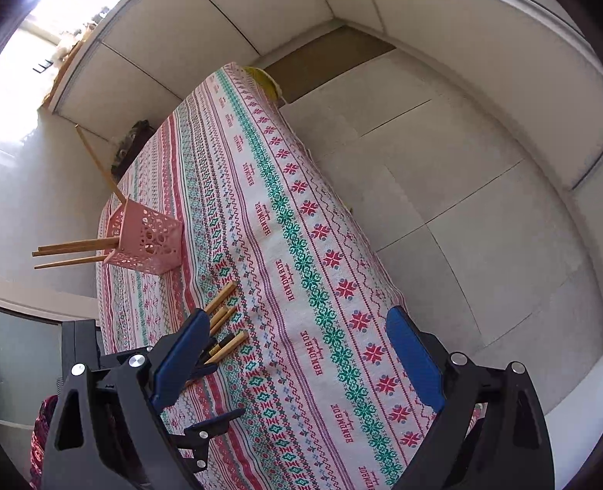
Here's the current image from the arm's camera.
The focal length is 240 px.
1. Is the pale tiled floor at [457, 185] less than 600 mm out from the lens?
yes
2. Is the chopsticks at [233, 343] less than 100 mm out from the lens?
no
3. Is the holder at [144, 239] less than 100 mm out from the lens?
no
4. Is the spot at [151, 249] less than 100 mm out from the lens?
no
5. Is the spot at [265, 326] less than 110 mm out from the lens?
no
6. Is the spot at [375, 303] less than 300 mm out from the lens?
yes
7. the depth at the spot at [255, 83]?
451 mm
